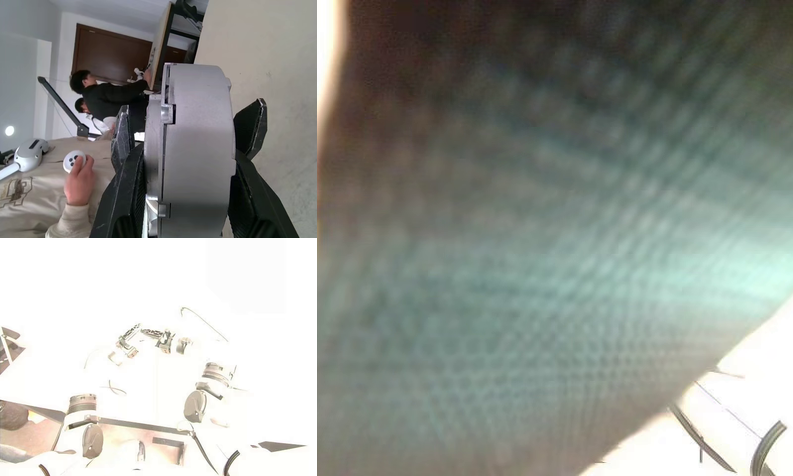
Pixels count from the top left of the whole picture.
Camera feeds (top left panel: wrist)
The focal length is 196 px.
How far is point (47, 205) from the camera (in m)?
0.501
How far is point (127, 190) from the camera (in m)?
0.064
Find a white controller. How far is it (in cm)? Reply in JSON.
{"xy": [74, 160], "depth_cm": 52.7}
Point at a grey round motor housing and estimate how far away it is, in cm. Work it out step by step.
Pixel: (198, 149)
Edges: (159, 148), (235, 157)
Span in the image = √((235 − 159)² + (157 − 148)²) = 77 px
Real span ≈ 2.6 cm
Distance = focal length × real span / span in the image = 196 × 2.6 / 77 = 6.6 cm
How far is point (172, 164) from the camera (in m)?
0.068
